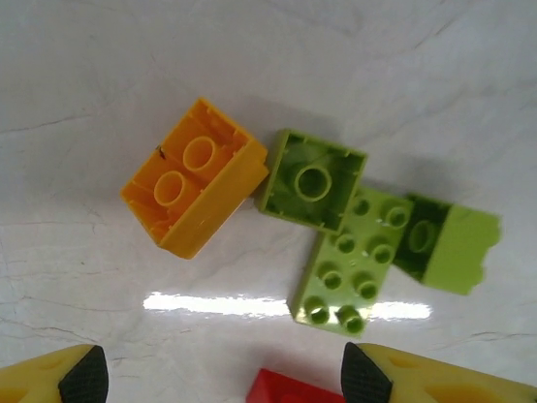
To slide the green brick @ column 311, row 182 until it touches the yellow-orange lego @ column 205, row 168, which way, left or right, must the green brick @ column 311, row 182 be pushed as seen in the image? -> left
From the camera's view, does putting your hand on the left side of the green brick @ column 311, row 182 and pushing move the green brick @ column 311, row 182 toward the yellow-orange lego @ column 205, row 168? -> no
